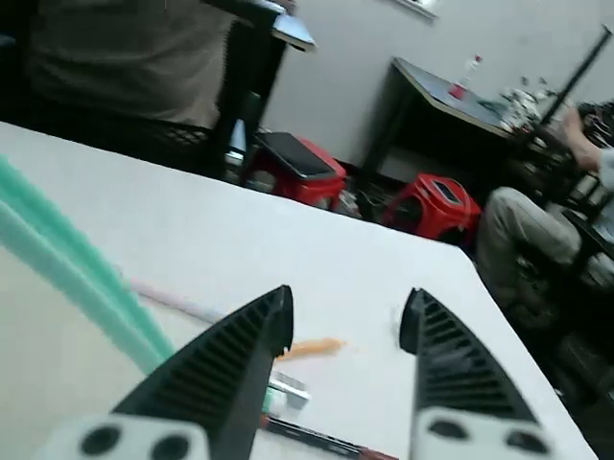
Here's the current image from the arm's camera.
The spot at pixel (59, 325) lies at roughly 12.9 inches from the camera.
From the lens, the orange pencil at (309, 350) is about 16.2 inches away.
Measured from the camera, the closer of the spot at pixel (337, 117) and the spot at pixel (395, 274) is the spot at pixel (395, 274).
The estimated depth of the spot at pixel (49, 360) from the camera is 12.0 inches.
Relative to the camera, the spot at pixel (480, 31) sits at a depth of 88.5 inches.
